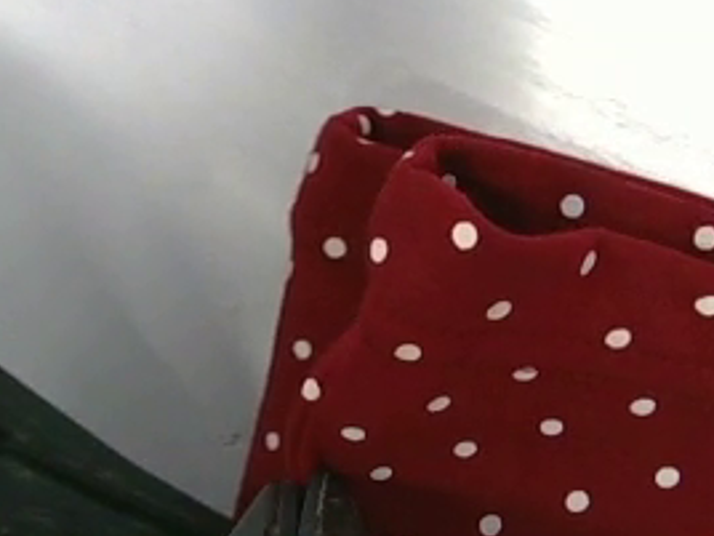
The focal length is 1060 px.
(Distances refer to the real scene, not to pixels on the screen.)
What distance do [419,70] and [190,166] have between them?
0.138 feet

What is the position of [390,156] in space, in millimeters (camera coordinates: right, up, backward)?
(5, 15, -148)

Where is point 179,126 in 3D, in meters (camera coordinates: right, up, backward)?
(-0.029, 0.023, -0.174)

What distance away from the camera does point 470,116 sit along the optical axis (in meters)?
0.154

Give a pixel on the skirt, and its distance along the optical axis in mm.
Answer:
(712, 444), 132 mm

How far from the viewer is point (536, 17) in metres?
0.148

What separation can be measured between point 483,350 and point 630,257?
2.2 centimetres

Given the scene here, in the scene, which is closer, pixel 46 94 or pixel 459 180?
pixel 459 180

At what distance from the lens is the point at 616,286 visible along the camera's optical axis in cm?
13.5

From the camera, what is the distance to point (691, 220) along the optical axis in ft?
0.438

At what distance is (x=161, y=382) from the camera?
181 mm

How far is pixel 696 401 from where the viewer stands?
0.132 m

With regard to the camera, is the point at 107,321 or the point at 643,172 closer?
the point at 643,172

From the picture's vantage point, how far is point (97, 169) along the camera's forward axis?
0.182 m

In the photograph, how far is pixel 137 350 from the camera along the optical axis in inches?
7.19

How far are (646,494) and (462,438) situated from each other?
0.081 feet
